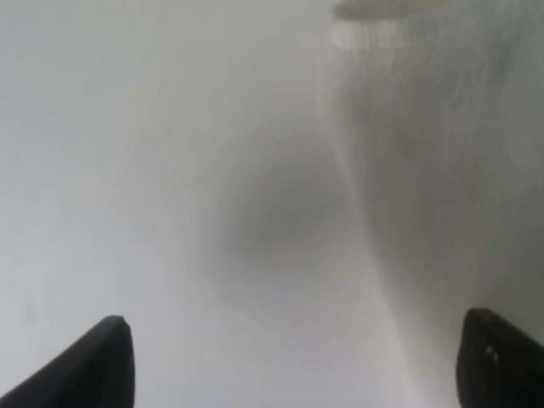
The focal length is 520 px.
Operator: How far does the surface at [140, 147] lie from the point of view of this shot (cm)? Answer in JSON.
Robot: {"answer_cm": 14.8}
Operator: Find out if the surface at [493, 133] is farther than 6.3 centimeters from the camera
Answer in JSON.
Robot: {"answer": true}
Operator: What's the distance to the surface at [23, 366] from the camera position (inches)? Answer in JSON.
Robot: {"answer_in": 6.3}
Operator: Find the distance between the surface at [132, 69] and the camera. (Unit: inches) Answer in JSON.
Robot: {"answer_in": 5.7}
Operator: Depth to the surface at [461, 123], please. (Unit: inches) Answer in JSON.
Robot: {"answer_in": 5.2}
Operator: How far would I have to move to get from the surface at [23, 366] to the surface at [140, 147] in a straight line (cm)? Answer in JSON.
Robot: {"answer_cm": 7.8}
